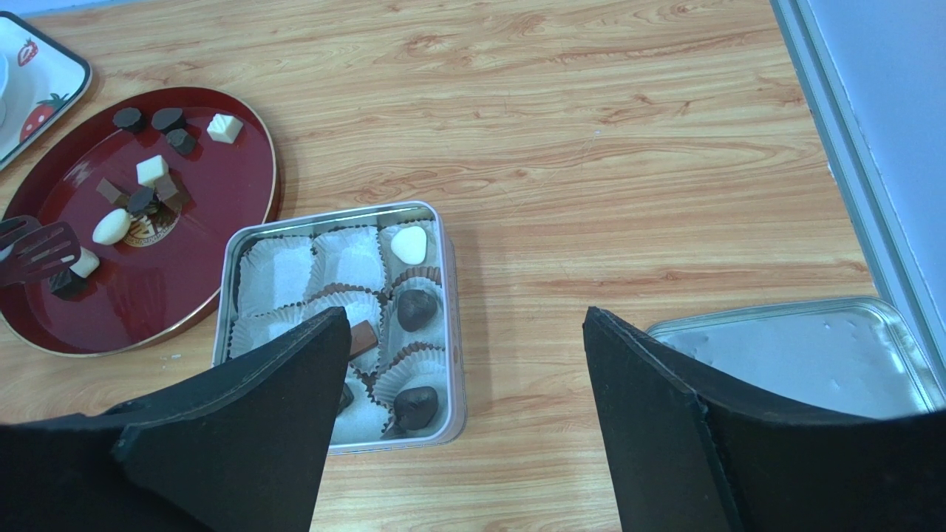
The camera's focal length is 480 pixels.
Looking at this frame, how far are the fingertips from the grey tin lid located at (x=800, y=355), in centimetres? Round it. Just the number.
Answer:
32
